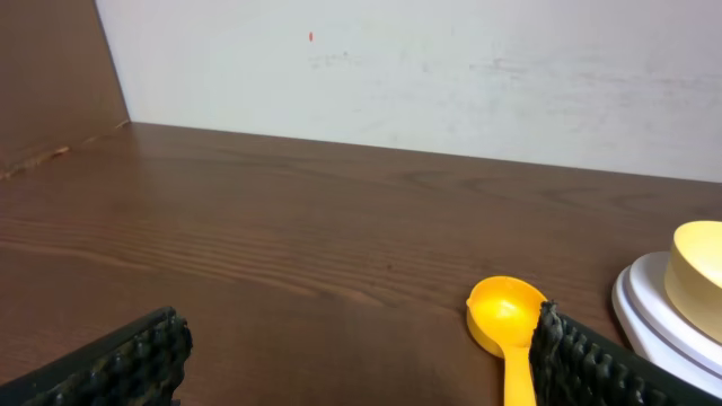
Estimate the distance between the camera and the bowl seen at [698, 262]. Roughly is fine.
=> about 253 mm
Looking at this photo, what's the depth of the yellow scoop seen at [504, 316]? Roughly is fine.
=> about 312 mm
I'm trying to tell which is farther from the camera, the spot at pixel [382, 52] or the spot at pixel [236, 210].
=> the spot at pixel [382, 52]
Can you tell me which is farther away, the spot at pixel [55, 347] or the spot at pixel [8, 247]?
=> the spot at pixel [8, 247]
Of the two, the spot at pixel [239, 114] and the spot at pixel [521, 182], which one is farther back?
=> the spot at pixel [239, 114]
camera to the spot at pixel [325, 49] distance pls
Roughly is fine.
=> about 555 mm
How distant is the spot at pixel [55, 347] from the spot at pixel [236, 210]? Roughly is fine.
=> about 205 mm
